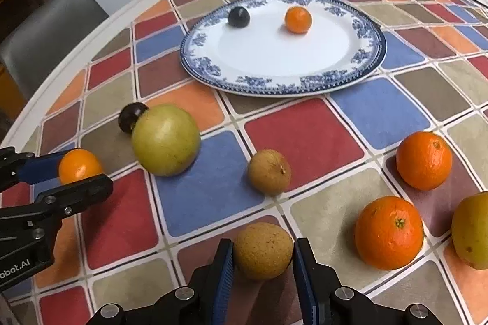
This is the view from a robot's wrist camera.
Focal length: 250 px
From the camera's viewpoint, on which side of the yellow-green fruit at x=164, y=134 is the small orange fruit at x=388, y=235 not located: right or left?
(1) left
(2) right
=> 1
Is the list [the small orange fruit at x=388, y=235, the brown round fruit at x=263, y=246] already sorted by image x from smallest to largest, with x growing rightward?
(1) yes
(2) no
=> 2
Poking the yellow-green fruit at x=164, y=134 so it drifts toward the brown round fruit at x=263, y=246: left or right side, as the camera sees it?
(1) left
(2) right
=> 1
